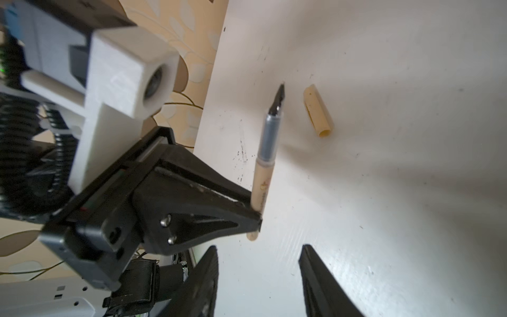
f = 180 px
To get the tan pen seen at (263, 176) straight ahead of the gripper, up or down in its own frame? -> The gripper should go up.
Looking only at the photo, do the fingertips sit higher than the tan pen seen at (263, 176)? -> No.
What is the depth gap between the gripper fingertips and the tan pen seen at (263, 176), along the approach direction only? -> The tan pen seen at (263, 176): 3.0 cm.
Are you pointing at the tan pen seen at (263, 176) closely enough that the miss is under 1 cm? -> No.
